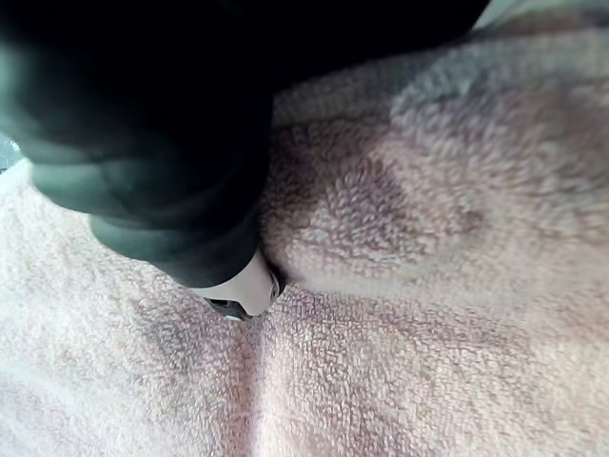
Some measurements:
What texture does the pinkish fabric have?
It has a fuzzy, looped pile texture.
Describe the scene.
A dark, ridged object with a pale tip comes down from the upper left toward a light pinkish cloth. The cloth has looped pile, with creases and shadows across it, and covers most of the view.
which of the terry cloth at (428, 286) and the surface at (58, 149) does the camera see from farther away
terry cloth at (428, 286)
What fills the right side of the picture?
A pale pinkish towel fills the right side.
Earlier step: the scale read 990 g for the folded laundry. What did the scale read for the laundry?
The scale read 990 g.
